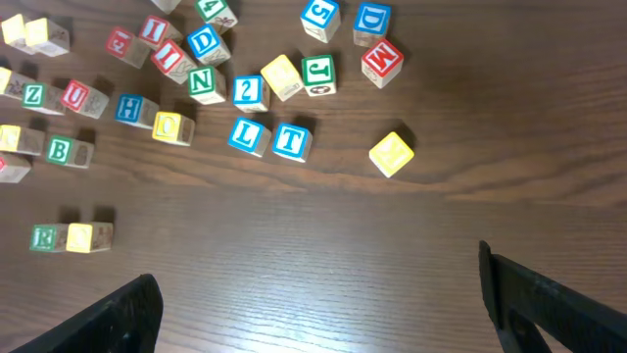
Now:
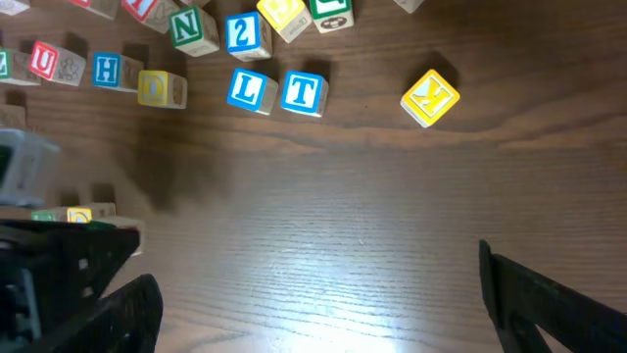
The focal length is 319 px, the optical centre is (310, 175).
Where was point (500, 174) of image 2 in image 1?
[446, 219]
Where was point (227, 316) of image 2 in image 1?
[203, 337]
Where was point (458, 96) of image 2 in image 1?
[412, 154]
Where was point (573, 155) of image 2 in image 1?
[503, 208]
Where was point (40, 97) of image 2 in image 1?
[62, 125]
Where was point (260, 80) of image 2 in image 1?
[257, 128]
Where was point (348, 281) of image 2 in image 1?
[317, 308]
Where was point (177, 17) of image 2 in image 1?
[195, 73]
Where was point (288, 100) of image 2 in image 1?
[278, 146]
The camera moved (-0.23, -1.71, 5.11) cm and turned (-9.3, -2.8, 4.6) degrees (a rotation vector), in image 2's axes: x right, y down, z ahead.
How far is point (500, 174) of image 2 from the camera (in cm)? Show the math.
In image 1: (446, 219)
Lens distortion: small
Corrected for the turn = (446, 219) rotated by (9.3, 2.8, -4.6) degrees = (465, 156)
Disparity in x = 465 - 500 = -35 px
Pixels from centre = 465 - 310 = 155 px
Depth = (focal length × move right - pixels from centre × move ahead) / disparity = (319 × (-0.23) - 155 × 5.11) / (-35) = (-73.37 - 792.05) / (-35) = -865.42 / (-35) = 24.7 cm
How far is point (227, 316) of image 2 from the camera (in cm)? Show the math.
In image 1: (203, 337)
Lens distortion: small
Corrected for the turn = (203, 337) rotated by (9.3, 2.8, -4.6) degrees = (237, 281)
Disparity in y = 281 - 316 = -35 px
Pixels from centre = 281 - 175 = 106 px
Depth = (focal length × move down - pixels from centre × move ahead) / disparity = (319 × (-1.71) - 106 × 5.11) / (-35) = (-545.49 - 541.66) / (-35) = -1087.15 / (-35) = 31.1 cm
